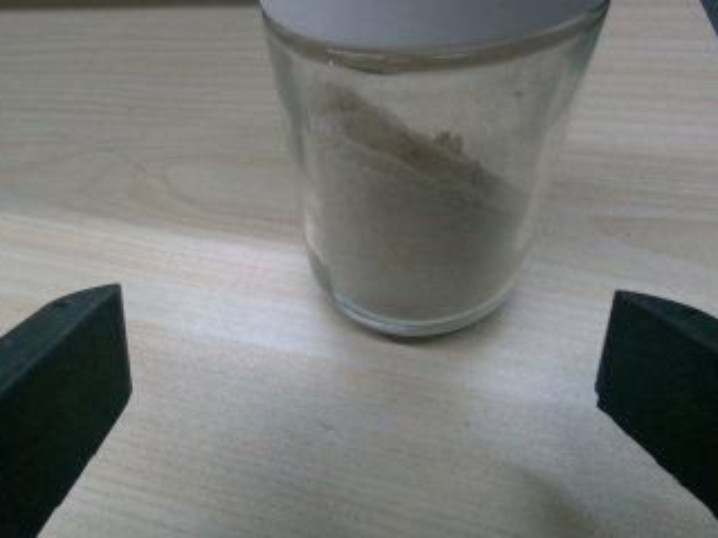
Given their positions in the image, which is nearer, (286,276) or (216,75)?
(286,276)

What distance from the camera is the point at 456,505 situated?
0.340ft

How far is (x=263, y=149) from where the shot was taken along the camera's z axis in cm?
18.2

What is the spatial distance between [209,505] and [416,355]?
0.060m

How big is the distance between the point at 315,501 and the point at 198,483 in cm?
2.7

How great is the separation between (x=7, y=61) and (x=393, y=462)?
0.288 meters

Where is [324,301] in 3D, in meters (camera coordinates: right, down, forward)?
(-0.010, 0.009, 0.137)

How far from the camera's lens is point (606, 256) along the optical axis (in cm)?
14.2

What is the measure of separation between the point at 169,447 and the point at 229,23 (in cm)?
22.1

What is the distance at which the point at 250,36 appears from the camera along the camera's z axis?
23.9cm

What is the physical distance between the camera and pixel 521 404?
0.116 meters

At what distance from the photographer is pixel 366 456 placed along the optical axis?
110 millimetres

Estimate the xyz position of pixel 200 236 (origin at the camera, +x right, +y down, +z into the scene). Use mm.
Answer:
(-52, -11, 155)

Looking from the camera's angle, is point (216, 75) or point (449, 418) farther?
point (216, 75)

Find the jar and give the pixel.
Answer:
(425, 189)

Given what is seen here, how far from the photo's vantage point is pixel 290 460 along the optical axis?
0.362 feet

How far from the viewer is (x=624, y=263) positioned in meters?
0.140

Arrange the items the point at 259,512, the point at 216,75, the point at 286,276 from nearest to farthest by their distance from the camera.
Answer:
the point at 259,512, the point at 286,276, the point at 216,75
